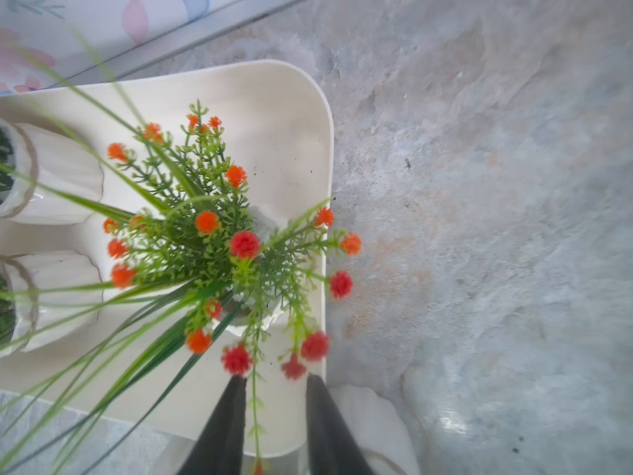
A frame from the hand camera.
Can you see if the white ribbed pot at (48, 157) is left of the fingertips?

yep

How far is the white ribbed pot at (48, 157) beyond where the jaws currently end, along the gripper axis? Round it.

roughly 19 cm

